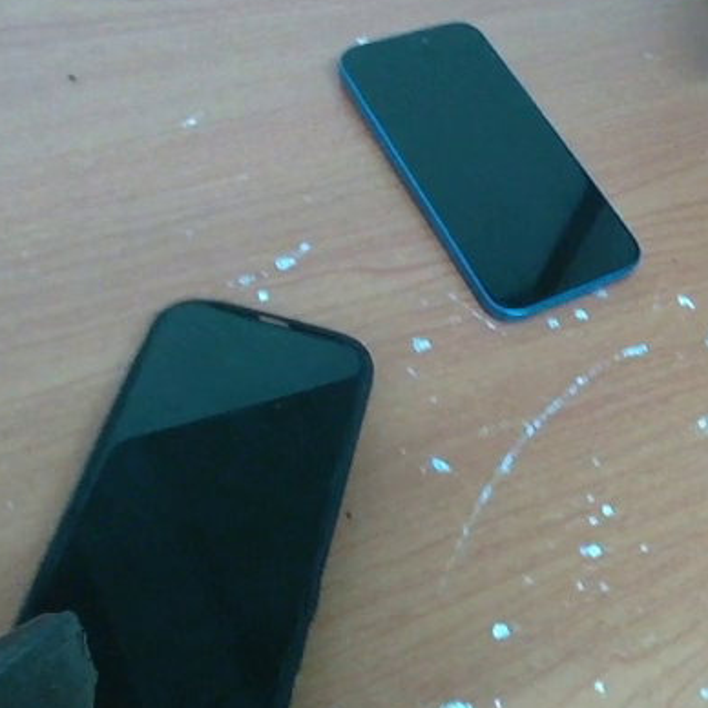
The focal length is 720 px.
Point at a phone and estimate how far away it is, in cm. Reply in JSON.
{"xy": [187, 555], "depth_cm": 20.3}
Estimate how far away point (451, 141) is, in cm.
29.3
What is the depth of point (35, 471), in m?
0.22
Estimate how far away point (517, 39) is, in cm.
34.1
